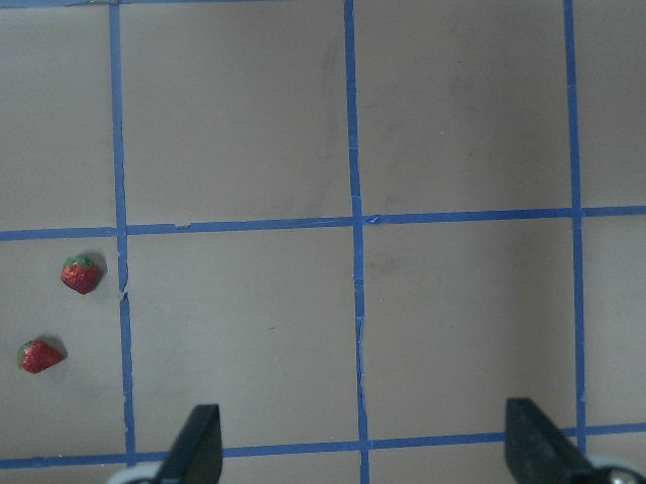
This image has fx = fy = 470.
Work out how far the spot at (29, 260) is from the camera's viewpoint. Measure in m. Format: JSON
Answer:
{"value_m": 0.476}
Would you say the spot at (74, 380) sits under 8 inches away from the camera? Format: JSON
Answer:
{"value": false}
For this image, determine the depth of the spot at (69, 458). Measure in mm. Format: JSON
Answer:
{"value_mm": 485}
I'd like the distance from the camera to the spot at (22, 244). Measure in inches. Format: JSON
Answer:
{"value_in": 18.7}
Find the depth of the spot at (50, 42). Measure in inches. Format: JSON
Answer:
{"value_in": 18.5}
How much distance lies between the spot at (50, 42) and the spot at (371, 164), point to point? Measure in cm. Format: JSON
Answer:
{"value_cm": 34.8}
